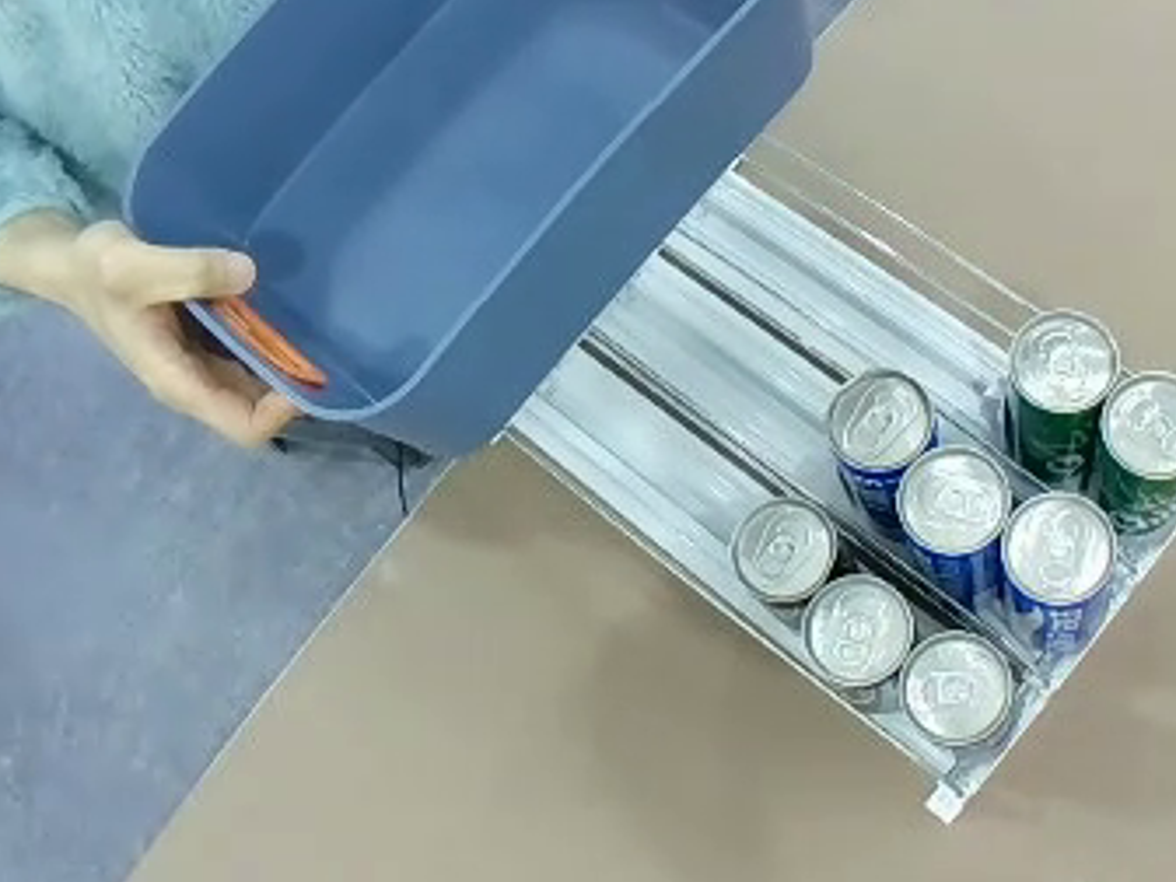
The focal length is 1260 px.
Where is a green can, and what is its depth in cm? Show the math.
Pixel: (1069, 351)
Edges: (1009, 385), (1100, 410)
Apparent span = √((1100 - 1009)² + (410 - 385)²) = 94 px
Physical span ≈ 4.4 cm
Distance = focal length × physical span / apparent span = 1260 × 4.4 / 94 = 59.0 cm
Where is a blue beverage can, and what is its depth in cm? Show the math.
Pixel: (953, 491)
Edges: (901, 528), (1002, 528)
Apparent span = 1002 - 901 = 101 px
Physical span ≈ 4.6 cm
Distance = focal length × physical span / apparent span = 1260 × 4.6 / 101 = 57.4 cm
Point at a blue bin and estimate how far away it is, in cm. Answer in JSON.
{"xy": [516, 68], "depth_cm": 59.9}
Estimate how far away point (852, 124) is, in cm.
78.2
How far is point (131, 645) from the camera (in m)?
1.829
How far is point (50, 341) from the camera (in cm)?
203.7
